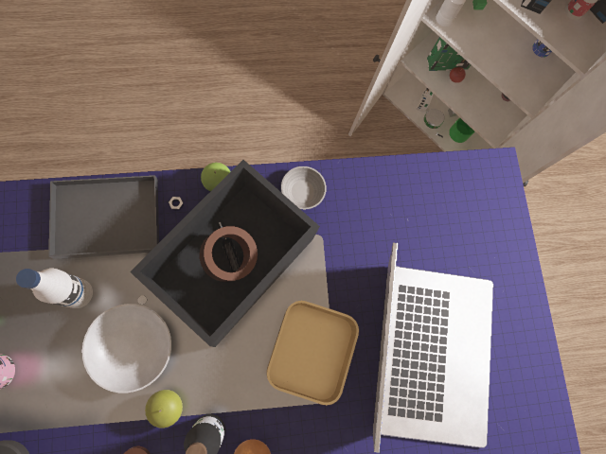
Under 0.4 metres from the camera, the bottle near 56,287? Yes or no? No.
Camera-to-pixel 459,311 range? 1.054 metres.
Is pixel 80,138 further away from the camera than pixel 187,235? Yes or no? Yes.
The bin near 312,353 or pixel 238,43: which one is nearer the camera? The bin near 312,353.
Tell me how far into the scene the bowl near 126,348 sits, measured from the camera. 0.983 metres.
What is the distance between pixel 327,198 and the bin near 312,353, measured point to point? 0.333 metres.
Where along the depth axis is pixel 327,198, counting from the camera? 1.099 metres.
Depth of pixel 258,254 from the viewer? 1.052 metres.
